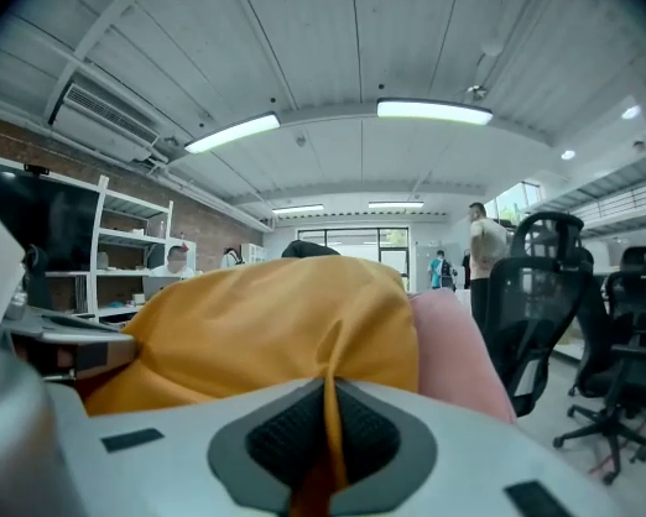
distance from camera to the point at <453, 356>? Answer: around 0.7 feet
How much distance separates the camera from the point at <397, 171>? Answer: around 10.5 feet
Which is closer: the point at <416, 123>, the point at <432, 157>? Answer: the point at <416, 123>
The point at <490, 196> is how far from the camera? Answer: around 10.4 feet
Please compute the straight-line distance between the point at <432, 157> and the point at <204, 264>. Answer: around 15.0 feet
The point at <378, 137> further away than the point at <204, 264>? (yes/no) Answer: no
